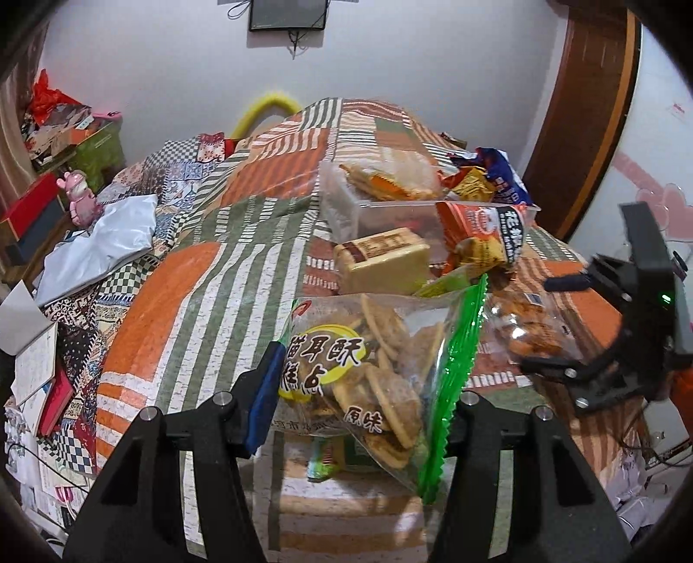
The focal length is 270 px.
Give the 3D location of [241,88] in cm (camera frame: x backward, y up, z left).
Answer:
(-111.6, 106.6, 58.9)

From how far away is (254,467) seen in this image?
12.5 cm

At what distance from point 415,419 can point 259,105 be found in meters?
1.64

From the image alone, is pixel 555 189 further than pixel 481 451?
Yes

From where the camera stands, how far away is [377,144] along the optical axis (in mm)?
468

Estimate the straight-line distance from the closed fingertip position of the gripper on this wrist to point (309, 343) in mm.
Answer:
35

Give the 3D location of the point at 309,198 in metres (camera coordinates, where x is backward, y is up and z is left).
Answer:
(-0.362, 0.115, 0.053)

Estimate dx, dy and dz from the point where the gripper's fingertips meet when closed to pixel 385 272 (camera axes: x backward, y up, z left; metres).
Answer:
(-0.072, 0.040, -0.029)

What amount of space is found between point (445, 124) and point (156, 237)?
1852mm

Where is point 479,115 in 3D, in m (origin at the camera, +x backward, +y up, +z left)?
(-1.525, 1.221, -0.980)

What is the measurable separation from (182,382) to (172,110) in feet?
5.39

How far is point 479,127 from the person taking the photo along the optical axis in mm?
1605

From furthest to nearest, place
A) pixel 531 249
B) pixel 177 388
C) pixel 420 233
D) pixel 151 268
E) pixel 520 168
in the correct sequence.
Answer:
1. pixel 520 168
2. pixel 151 268
3. pixel 531 249
4. pixel 420 233
5. pixel 177 388

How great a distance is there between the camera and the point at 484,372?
6.98 inches

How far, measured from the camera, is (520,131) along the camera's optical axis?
1.66 meters

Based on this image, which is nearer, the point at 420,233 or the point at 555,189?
the point at 420,233

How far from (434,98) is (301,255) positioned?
1.74 m

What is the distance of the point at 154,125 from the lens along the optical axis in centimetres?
106.7

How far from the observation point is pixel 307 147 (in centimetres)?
48.7

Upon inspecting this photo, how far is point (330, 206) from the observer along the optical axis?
11.65 inches

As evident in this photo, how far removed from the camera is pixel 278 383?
0.10 metres

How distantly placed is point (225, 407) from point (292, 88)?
1619mm

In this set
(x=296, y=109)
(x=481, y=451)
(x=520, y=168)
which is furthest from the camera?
(x=520, y=168)

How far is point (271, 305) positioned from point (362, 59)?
5.210 ft

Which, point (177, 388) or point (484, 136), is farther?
point (484, 136)

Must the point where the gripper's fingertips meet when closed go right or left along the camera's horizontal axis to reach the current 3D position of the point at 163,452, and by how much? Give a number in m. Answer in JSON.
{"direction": "left", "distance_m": 0.051}

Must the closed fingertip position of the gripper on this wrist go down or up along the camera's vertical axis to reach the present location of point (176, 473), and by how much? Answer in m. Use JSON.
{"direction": "down", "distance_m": 0.023}
